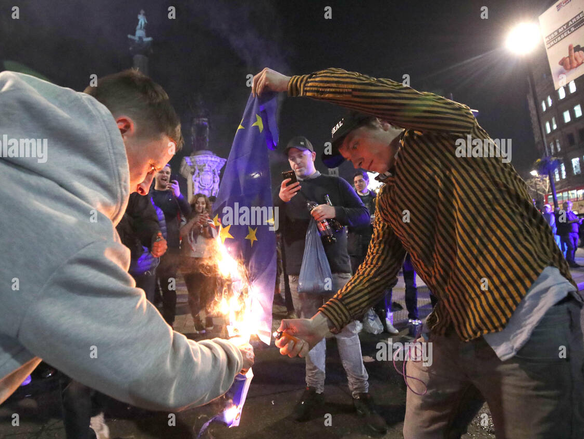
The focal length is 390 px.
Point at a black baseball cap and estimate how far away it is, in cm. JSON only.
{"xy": [340, 135], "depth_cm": 147.0}
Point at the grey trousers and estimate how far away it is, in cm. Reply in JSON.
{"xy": [341, 339], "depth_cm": 222.6}
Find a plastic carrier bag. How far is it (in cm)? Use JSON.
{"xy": [314, 264], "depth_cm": 233.6}
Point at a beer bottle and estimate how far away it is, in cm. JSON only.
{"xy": [322, 225], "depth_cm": 235.2}
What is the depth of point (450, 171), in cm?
125.8
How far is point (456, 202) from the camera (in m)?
1.240
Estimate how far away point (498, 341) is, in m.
1.188
